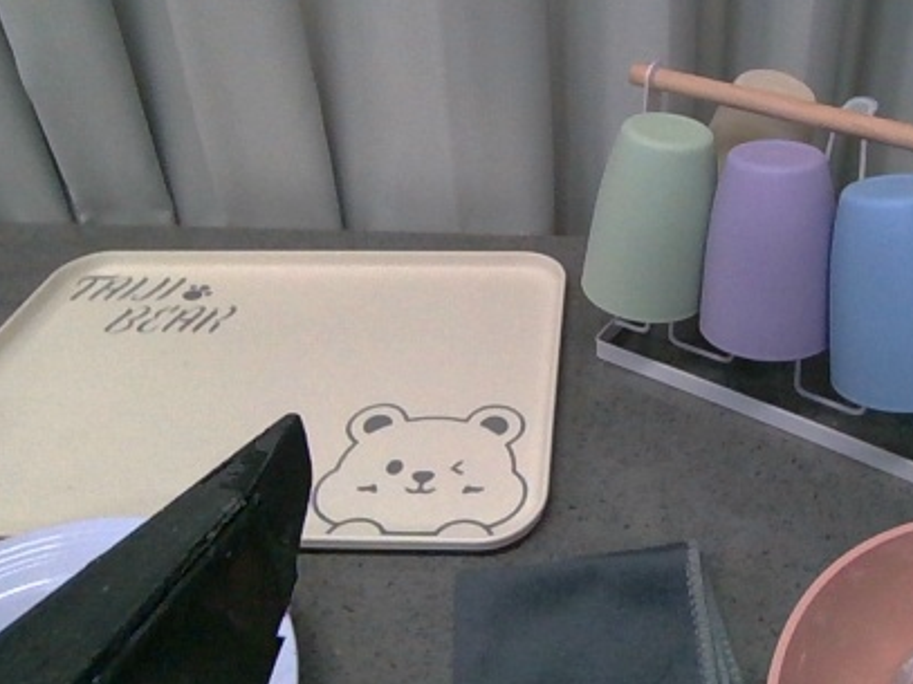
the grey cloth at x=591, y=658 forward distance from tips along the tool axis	164 millimetres
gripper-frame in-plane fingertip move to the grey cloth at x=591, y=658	8 millimetres left, then 278 millimetres down
